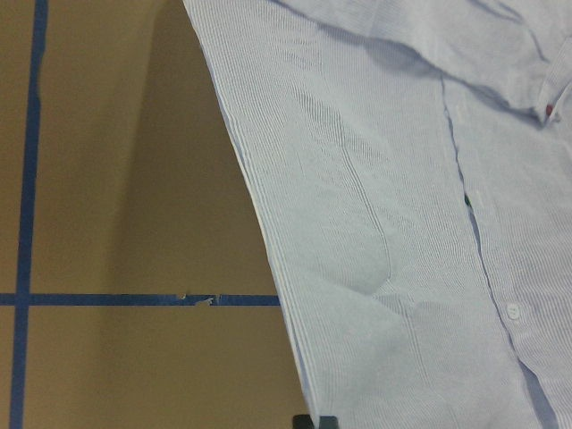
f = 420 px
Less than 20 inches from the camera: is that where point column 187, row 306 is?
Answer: Yes.
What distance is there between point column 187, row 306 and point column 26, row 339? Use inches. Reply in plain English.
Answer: Straight line: 5.5 inches.
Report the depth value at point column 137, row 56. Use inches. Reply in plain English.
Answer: It's about 15.7 inches away.
